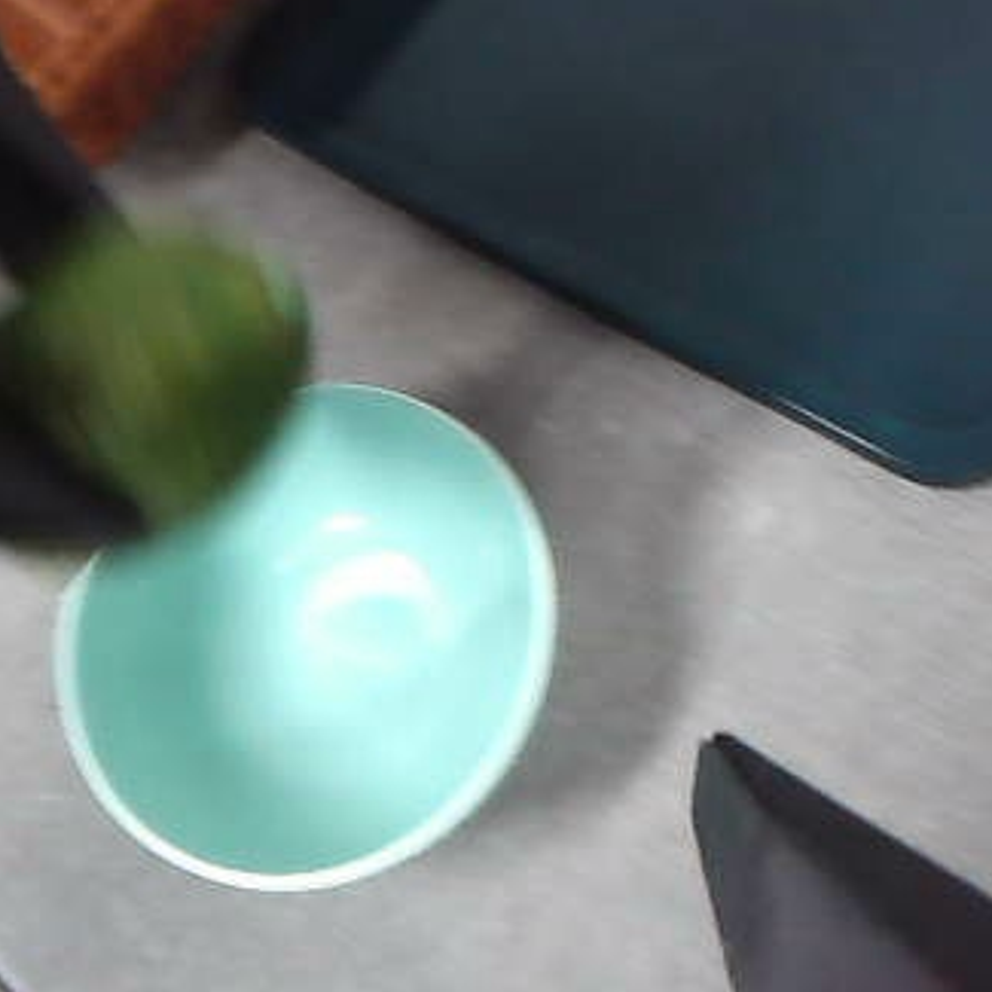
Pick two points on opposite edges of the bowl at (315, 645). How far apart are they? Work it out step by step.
Real size ≈ 11.8 cm
Opposite edges: (115, 819), (527, 494)
Size in the image = √((527 - 115)² + (819 - 494)²) = 525 px
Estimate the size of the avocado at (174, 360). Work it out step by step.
Real size ≈ 4.7 cm
Opposite edges: (67, 253), (264, 450)
Size in the image = √((264 - 67)² + (450 - 253)²) = 279 px
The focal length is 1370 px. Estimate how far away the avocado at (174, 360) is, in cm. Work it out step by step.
Depth = focal length · real size / size in the image = 1370 · 4.7 / 279 = 23.1 cm
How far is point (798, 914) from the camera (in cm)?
10.0
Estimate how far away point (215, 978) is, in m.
0.351
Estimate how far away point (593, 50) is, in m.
0.408
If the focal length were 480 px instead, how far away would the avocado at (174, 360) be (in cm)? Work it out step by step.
Depth = focal length · real size / size in the image = 480 · 4.7 / 279 = 8.1 cm
